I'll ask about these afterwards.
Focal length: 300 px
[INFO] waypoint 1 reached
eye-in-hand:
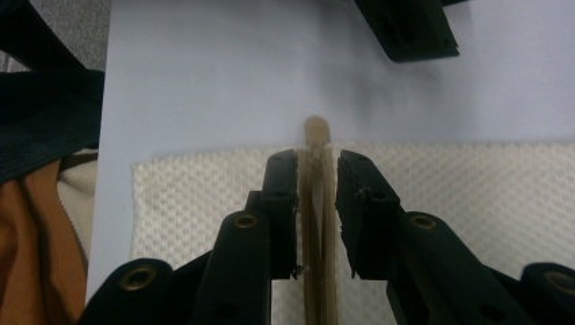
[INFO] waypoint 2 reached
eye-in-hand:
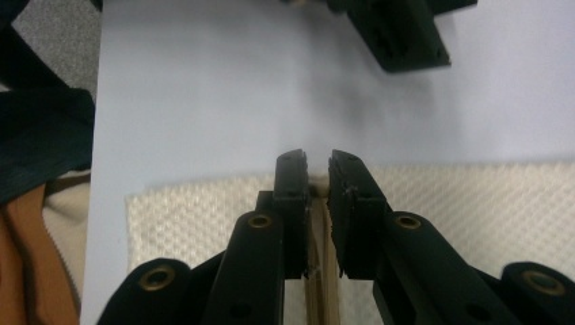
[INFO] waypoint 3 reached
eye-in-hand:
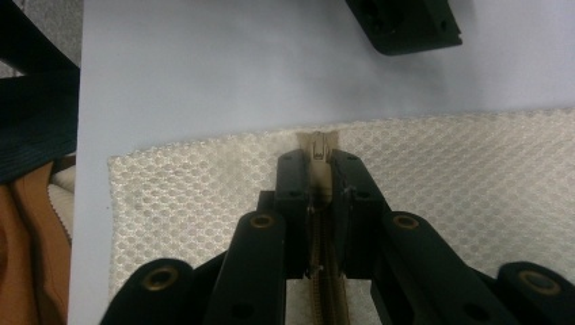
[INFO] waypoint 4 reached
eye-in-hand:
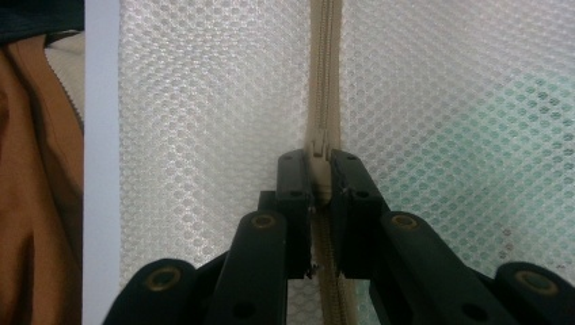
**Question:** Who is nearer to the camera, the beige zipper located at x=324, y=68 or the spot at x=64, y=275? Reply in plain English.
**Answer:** The closer one is the beige zipper located at x=324, y=68.

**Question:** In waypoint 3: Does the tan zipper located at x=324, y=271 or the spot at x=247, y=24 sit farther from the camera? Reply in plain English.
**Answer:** The spot at x=247, y=24 is farther.

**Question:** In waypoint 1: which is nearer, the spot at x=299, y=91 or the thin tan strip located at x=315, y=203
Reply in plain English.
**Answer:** Closer: the thin tan strip located at x=315, y=203

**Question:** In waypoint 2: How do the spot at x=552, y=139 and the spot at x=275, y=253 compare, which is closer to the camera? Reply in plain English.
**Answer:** Looks like the spot at x=275, y=253.

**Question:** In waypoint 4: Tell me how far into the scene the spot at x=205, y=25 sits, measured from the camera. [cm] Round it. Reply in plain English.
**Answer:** Approximately 12 cm.

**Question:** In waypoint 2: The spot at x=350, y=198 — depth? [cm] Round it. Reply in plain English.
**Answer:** Roughly 7 cm.

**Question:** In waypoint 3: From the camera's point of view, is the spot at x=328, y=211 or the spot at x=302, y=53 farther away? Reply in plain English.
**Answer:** The spot at x=302, y=53 is the farther one.

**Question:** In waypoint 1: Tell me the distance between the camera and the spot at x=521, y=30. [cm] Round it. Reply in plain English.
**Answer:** Depth: 14 cm.

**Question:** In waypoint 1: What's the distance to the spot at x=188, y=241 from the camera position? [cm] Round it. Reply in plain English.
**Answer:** That's 12 cm.

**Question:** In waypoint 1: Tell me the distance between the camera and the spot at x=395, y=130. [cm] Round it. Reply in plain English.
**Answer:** Approximately 13 cm.

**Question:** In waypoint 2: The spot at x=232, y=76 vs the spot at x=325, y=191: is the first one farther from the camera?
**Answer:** Yes

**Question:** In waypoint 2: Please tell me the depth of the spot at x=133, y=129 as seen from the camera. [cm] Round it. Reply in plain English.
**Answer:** 14 cm.

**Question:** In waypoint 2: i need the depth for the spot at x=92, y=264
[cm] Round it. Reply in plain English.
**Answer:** The depth is 13 cm.

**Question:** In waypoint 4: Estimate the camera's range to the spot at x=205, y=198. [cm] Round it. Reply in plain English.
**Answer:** Its depth is about 11 cm.

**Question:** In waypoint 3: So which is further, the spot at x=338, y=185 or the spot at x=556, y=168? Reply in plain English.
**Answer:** The spot at x=556, y=168 is the more distant one.

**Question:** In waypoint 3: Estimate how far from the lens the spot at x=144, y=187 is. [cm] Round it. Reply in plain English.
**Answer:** Depth: 11 cm.

